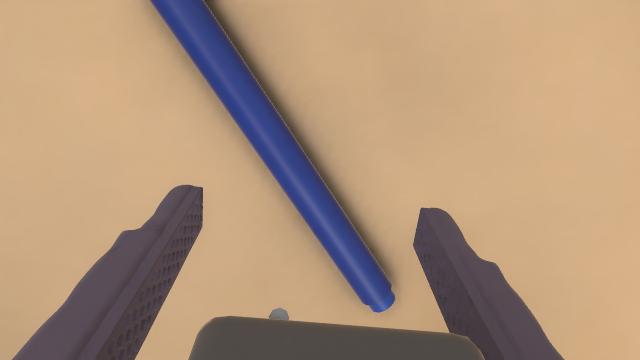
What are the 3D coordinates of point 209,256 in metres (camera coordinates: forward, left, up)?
(0.252, 0.063, -0.043)

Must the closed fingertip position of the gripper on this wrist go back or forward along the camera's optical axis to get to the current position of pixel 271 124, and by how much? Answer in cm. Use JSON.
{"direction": "forward", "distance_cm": 3.9}

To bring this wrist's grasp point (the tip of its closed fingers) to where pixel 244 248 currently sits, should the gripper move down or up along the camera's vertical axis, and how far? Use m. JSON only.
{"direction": "down", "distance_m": 0.025}

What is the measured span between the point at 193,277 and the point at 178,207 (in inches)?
4.96

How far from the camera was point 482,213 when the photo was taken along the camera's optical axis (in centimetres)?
24.5

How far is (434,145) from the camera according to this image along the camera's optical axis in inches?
9.08

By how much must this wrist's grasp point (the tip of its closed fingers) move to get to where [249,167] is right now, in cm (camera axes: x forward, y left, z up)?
(6.6, 3.4, 2.1)

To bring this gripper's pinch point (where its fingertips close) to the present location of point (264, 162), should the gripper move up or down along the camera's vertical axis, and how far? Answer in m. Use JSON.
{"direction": "up", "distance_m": 0.023}

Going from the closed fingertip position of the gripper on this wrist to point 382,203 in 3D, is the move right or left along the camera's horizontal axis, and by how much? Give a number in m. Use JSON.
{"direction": "right", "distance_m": 0.037}

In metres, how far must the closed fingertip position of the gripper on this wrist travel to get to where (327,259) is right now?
0.092

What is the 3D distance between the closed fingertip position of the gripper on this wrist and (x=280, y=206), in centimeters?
7.6

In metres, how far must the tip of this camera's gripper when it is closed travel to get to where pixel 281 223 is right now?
0.080

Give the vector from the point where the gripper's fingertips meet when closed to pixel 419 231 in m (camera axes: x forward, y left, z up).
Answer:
(-0.003, -0.040, -0.005)

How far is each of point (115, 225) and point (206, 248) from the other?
5.1 centimetres

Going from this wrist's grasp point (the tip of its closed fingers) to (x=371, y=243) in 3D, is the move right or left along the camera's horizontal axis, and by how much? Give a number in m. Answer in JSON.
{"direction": "right", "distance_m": 0.032}

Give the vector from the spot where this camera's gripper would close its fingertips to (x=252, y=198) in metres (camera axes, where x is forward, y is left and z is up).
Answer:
(0.072, 0.033, 0.004)

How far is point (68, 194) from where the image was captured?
238 mm

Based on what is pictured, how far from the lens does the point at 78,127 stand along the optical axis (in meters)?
0.225

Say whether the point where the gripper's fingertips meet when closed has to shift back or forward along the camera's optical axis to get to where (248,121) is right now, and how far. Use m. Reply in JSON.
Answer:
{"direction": "forward", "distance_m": 0.037}

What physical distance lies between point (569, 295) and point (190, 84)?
24.6cm
